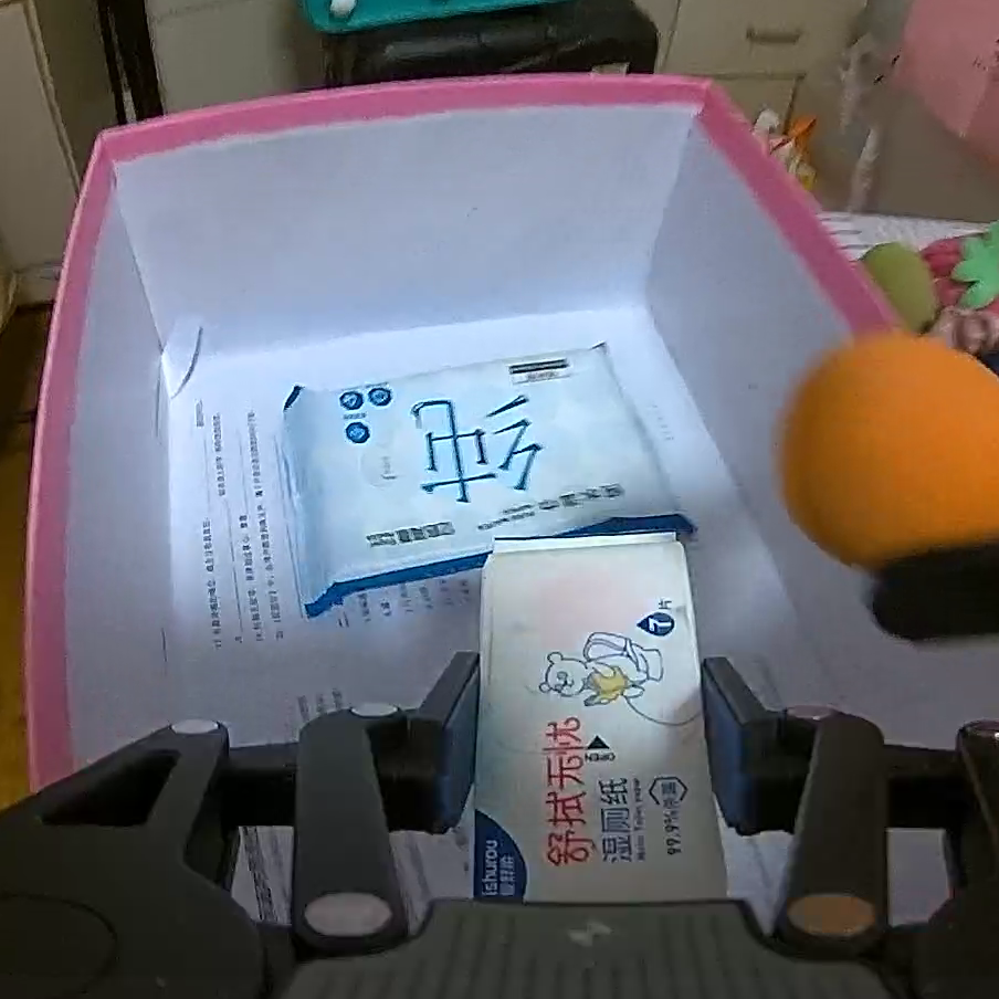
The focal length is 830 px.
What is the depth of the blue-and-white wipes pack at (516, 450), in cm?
27.8
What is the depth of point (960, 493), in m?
0.106
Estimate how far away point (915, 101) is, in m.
1.021
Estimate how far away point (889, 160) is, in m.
1.125
